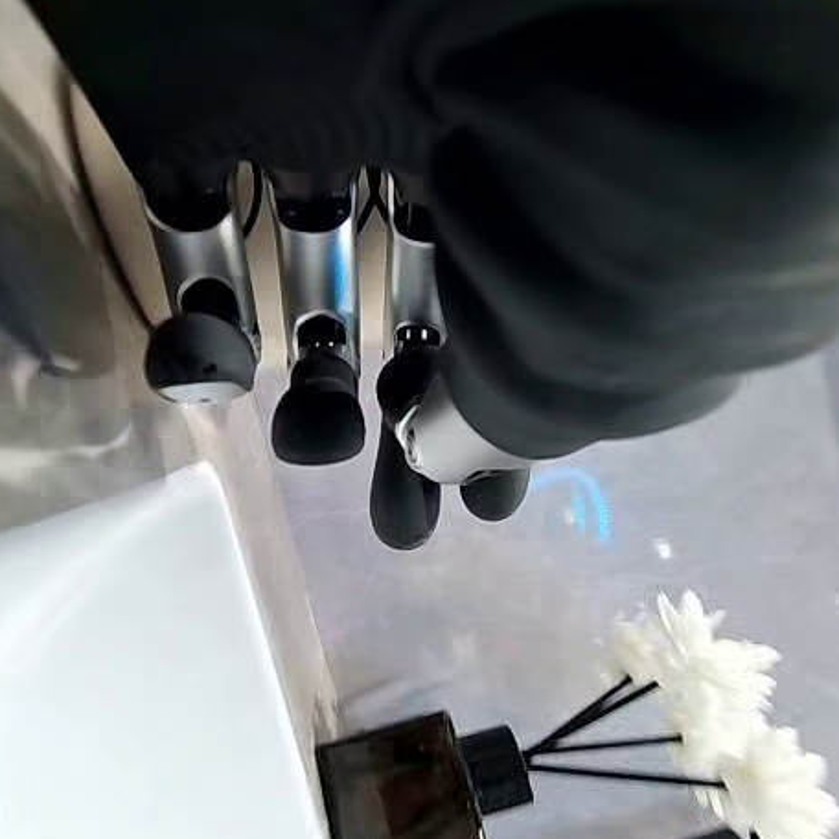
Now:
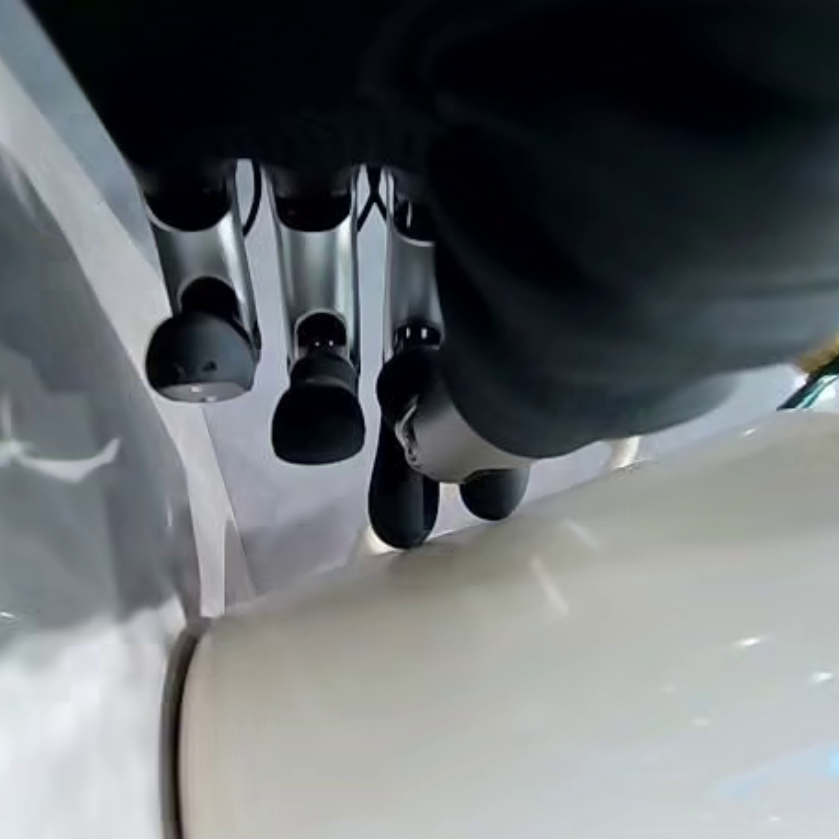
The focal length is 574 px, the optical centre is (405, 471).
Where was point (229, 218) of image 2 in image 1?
on the gripper
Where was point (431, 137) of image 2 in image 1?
on the gripper
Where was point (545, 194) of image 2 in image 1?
on the gripper
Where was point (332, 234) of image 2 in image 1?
on the gripper
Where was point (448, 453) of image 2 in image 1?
on the gripper
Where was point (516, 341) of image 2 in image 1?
on the gripper
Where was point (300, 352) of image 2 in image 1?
on the gripper
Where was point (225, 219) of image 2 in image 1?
on the gripper
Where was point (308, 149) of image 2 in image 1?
on the gripper
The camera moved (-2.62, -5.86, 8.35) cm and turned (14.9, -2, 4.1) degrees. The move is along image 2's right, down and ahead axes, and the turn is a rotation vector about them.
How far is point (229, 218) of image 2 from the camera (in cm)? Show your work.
Match in image 1: it moves with the camera, so can't triangulate
Depth by eye ~ 11.5 cm
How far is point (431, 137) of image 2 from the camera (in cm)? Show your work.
Match in image 1: it moves with the camera, so can't triangulate
Depth by eye ~ 5.5 cm
